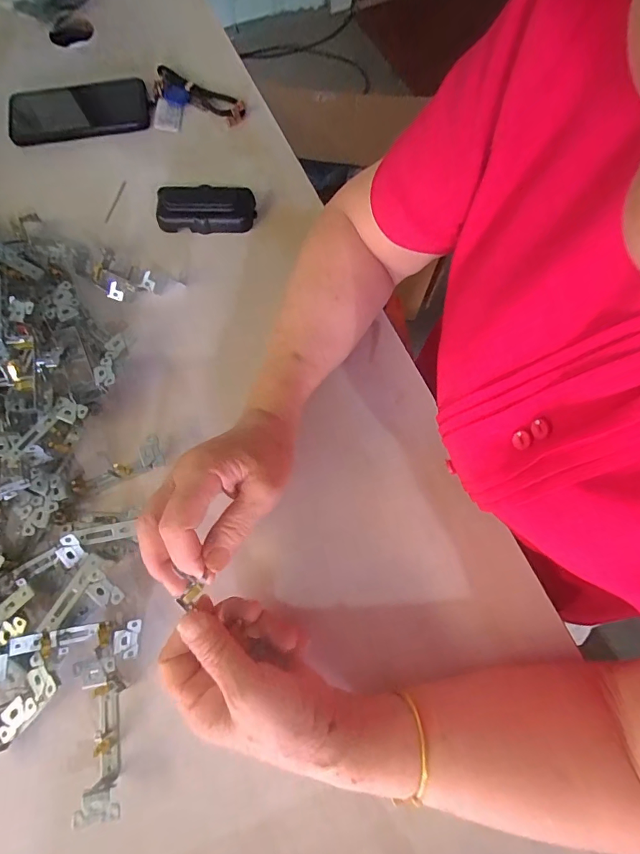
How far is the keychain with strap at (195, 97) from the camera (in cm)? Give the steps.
Endpoints: (155, 82), (242, 120)
Physical size ~ 12.1 cm
Apparent size = sqrt((242 - 155)**2 + (120 - 82)**2) = 95 px
Focal length ~ 410 px
Distance from the camera = focal length * physical size / apparent size = 410 * 12.1 / 95 = 52.2 cm
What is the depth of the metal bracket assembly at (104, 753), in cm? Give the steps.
Endpoints: (102, 657), (94, 824)
Physical size ~ 12.8 cm
Apparent size = sqrt((102 - 94)**2 + (824 - 657)**2) = 167 px
Distance from the camera = focal length * physical size / apparent size = 410 * 12.8 / 167 = 31.4 cm
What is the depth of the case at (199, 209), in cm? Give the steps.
Endpoints: (155, 209), (256, 209)
Physical size ~ 11.4 cm
Apparent size = 256 - 155 = 101 px
Distance from the camera = focal length * physical size / apparent size = 410 * 11.4 / 101 = 46.3 cm
